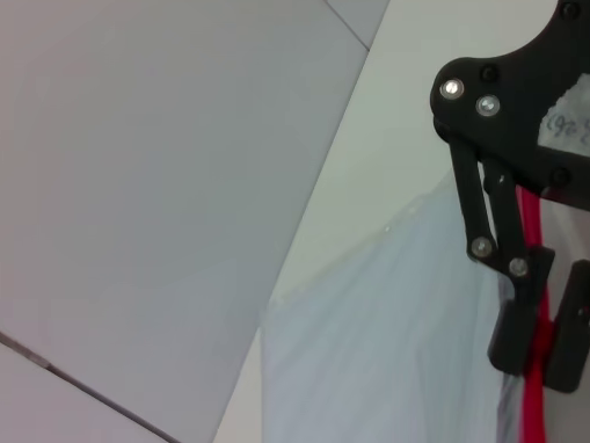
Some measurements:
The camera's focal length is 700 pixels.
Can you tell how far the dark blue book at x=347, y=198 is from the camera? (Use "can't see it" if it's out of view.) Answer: can't see it
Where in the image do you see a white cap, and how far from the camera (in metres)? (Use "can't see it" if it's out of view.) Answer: can't see it
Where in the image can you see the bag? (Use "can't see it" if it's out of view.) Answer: x=379, y=369
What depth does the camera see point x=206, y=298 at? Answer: Somewhere near 0.451m.
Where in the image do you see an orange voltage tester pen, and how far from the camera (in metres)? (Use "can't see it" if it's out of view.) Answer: can't see it
